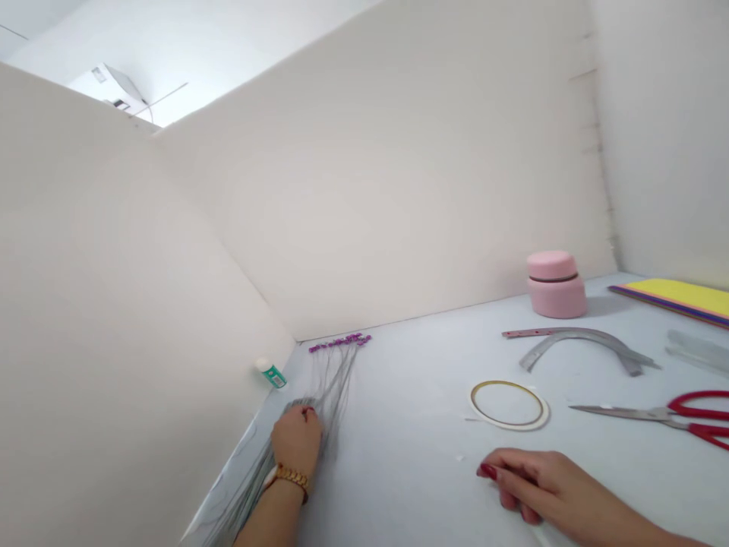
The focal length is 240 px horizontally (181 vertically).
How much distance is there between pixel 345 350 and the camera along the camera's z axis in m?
0.580

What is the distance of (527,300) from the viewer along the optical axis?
1.991 feet

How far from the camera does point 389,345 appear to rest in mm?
555

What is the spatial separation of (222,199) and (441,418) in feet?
2.121

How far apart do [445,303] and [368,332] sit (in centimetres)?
22.1

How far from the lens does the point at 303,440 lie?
32.0 cm

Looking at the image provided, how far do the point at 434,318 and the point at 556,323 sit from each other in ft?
0.735

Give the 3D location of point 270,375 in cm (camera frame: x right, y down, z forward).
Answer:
(-19.5, 28.2, 46.7)

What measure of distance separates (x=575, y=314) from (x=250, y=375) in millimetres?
670

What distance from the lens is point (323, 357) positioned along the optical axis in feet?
1.881

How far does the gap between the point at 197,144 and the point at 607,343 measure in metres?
0.872

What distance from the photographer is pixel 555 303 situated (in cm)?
51.0

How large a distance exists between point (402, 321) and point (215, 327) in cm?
45.2

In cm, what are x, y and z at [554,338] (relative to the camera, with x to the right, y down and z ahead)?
(33.1, 15.2, 46.8)

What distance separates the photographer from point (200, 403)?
1.512 ft

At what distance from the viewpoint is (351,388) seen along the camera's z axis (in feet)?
1.496

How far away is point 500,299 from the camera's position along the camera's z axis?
65.3 cm

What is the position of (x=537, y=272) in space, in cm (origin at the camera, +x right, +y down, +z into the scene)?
(32.2, -0.3, 49.7)
